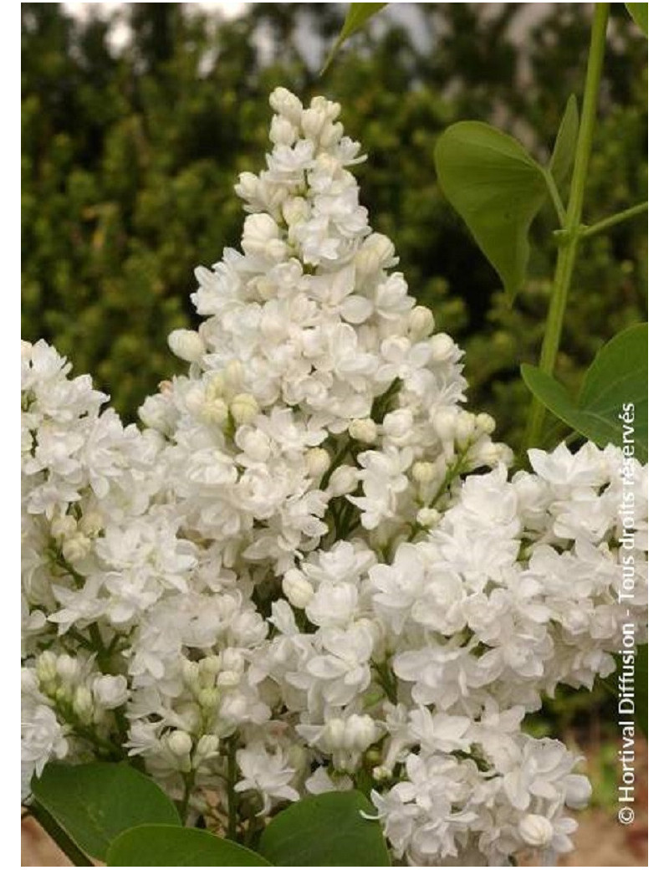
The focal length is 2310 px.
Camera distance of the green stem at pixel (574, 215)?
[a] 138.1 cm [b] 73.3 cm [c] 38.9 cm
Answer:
[b]
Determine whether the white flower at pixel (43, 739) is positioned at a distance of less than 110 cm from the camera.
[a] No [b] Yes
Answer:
[b]
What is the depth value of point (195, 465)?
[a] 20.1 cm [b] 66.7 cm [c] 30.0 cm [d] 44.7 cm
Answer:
[b]
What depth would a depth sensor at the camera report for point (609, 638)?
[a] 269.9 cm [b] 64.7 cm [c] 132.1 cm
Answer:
[b]
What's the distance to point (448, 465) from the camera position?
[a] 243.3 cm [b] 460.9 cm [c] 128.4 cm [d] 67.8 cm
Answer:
[d]
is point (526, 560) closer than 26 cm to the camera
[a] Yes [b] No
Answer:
[b]
